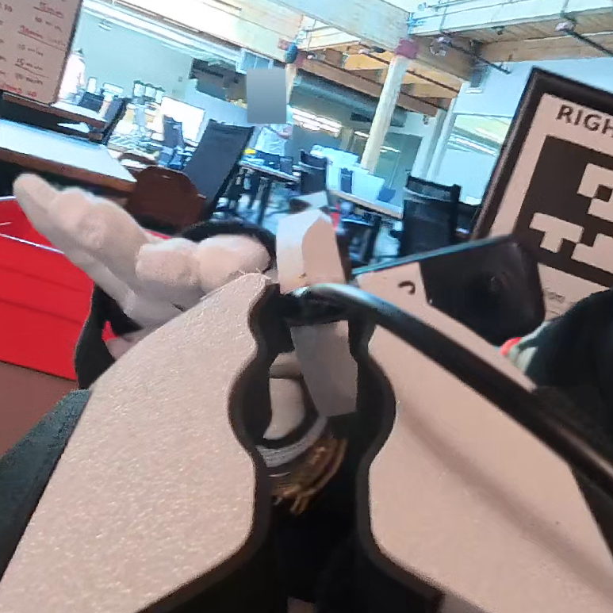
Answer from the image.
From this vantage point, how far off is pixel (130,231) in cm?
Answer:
18.4
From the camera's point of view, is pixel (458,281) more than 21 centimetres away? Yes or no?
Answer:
yes
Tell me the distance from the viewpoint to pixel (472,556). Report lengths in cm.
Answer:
6.9
